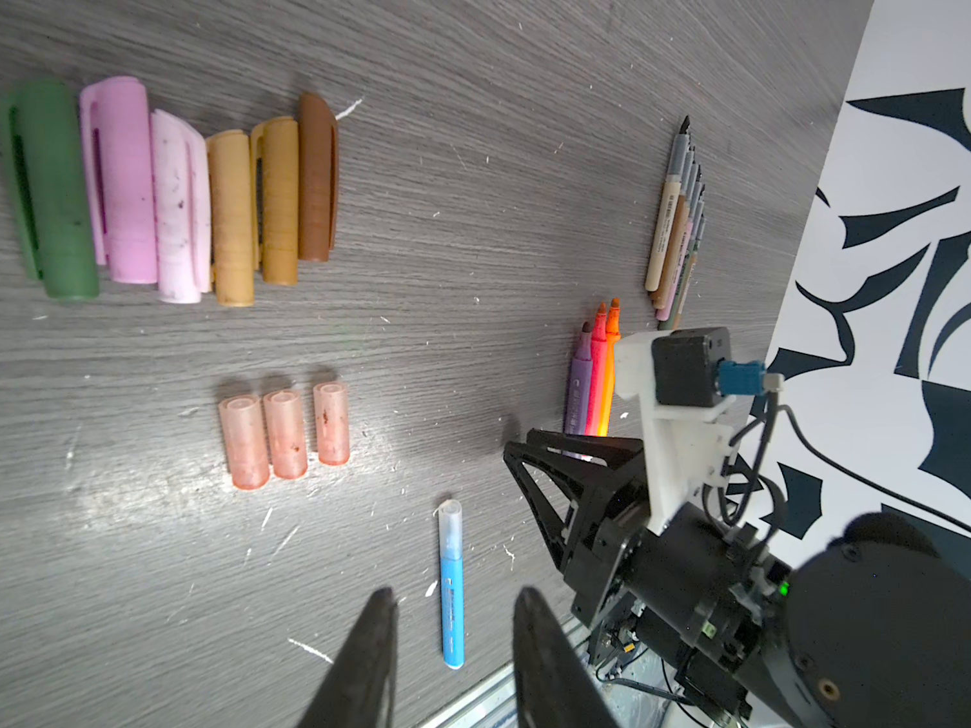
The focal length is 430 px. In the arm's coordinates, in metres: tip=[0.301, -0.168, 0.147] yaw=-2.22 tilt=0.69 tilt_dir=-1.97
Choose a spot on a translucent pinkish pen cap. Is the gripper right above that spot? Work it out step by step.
Translucent pinkish pen cap: pixel (237, 409)
Spot straight below the gripper: (270, 426)
Gap right in the picture: about -0.012 m
Gap up in the picture: about 0.011 m
Picture right, in the arm's axes = (cos(yaw), sin(yaw)) = (cos(-2.22), sin(-2.22)) = (-0.605, -0.797)
Picture up, in the arm's axes = (-sin(yaw), cos(yaw)) = (0.797, -0.605)
Move = gap right * picture right + gap up * picture up = -0.012 * (-0.605, -0.797) + 0.011 * (0.797, -0.605) = (0.016, 0.003) m
New position = tip + move = (0.301, -0.168) + (0.016, 0.003) = (0.317, -0.165) m
Distance to move = sqrt(0.016^2 + 0.003^2) = 0.016 m
Lined up (within 0.02 m)? 0.016 < 0.02, so yes
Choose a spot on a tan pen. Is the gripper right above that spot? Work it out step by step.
Tan pen: pixel (276, 138)
Spot straight below the gripper: (270, 426)
Gap right in the picture: about 0.014 m
Gap up in the picture: about 0.105 m
Picture right, in the arm's axes = (cos(yaw), sin(yaw)) = (cos(-2.22), sin(-2.22)) = (-0.605, -0.797)
Picture up, in the arm's axes = (-sin(yaw), cos(yaw)) = (0.797, -0.605)
Move = gap right * picture right + gap up * picture up = 0.014 * (-0.605, -0.797) + 0.105 * (0.797, -0.605) = (0.075, -0.075) m
New position = tip + move = (0.301, -0.168) + (0.075, -0.075) = (0.376, -0.243) m
Distance to move = sqrt(0.075^2 + (-0.075)^2) = 0.106 m
Lined up (within 0.02 m)? 0.106 >= 0.02, so no
